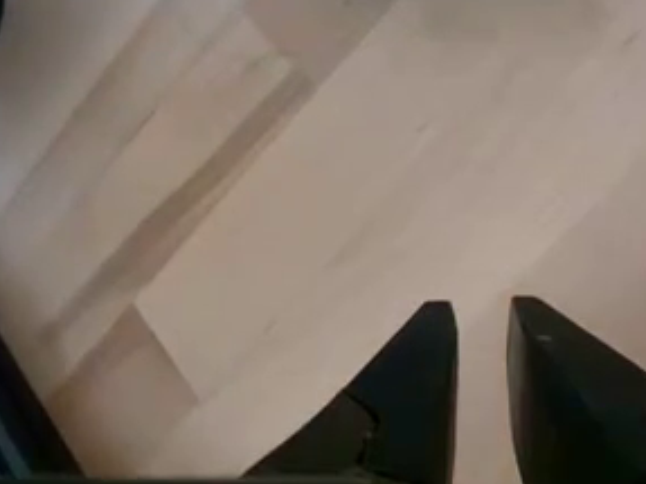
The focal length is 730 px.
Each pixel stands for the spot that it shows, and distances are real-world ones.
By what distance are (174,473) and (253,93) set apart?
0.14m

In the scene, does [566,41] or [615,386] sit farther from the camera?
[566,41]

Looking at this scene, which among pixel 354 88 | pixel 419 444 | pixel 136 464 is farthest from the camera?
pixel 136 464

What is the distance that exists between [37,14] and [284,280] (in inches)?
6.62

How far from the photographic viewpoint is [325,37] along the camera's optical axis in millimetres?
252

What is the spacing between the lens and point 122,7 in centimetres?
29.6

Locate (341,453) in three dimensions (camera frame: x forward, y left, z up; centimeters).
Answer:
(6.3, -0.2, -1.8)

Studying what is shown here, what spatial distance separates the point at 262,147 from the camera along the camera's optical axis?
0.26 m

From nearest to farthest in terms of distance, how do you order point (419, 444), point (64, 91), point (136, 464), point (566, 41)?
point (419, 444)
point (566, 41)
point (136, 464)
point (64, 91)

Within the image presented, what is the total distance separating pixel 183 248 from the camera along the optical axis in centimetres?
27.4

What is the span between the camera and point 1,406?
0.29 m

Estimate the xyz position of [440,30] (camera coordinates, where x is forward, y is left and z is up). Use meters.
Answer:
(0.232, -0.038, 0.069)

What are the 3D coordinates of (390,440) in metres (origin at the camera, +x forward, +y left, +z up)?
(0.065, -0.006, -0.017)

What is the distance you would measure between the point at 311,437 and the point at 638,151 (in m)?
0.17

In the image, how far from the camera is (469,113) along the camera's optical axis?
225mm

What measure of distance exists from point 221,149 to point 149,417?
0.10 meters

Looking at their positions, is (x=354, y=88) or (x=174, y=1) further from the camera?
(x=174, y=1)

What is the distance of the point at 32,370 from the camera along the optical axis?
0.30m

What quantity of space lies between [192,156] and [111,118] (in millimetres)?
44

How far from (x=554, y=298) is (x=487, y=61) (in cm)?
7.6

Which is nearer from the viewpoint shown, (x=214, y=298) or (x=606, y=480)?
(x=606, y=480)

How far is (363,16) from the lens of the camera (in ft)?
0.81

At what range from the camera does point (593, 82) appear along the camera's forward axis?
208mm
